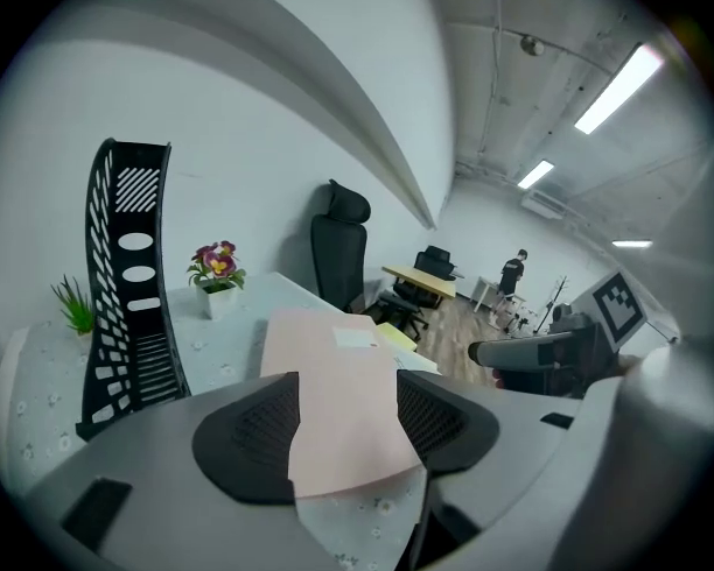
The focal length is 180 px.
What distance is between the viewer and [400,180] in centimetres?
140.8

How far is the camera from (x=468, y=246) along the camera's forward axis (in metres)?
3.917

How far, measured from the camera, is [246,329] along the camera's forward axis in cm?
32.3

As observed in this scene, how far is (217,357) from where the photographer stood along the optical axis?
236 mm

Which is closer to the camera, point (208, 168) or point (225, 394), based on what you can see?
point (225, 394)

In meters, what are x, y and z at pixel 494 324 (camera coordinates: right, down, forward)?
(2.699, 0.770, 2.949)

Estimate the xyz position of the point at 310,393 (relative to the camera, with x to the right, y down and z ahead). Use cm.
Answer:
(-6.0, 14.3, 20.7)

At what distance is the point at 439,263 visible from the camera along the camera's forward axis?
216.2 centimetres

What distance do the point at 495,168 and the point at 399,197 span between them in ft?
11.358

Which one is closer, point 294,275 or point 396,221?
point 294,275

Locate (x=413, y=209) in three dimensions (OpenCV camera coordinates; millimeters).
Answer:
(728, -978, 2099)

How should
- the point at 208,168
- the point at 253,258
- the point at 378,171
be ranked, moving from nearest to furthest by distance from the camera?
the point at 208,168, the point at 253,258, the point at 378,171

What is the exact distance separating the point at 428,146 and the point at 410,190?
47.9 cm

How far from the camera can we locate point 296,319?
346 mm

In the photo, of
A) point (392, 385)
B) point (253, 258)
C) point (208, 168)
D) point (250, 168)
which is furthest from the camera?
point (253, 258)

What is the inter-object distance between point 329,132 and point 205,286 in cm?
74.4

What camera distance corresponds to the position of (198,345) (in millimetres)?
238

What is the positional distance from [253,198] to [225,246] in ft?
0.949

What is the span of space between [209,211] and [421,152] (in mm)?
1471

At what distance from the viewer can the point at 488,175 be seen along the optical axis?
316.1 centimetres

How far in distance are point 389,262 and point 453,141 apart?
2.406m

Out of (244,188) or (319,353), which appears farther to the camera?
(244,188)

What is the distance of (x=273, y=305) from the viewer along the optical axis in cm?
42.9
